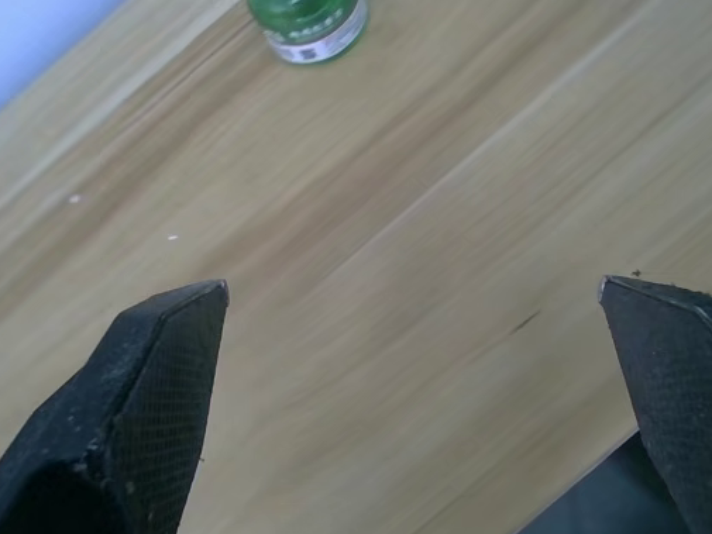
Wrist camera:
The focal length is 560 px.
distance from camera to the point at x=38, y=92 ... 30.0 centimeters
lens-to-point at x=511, y=390 distance ... 17.6 centimeters
nearer the camera, the point at x=468, y=319 or the point at x=430, y=104 ... the point at x=468, y=319
sensor-to-point at x=623, y=265 distance ... 17.6 centimeters
the point at x=337, y=460 depth from viewpoint ... 18.8 centimeters
